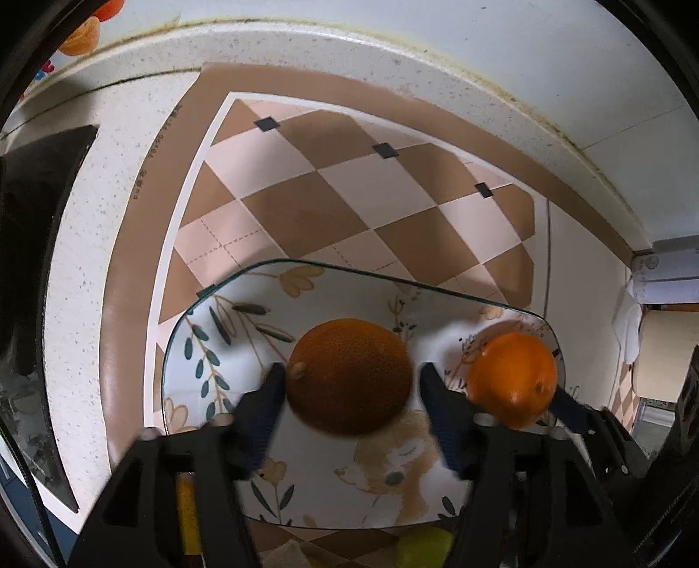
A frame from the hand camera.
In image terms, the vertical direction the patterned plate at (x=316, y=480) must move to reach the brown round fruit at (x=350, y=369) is up.
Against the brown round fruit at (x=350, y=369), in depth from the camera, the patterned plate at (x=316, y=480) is farther.
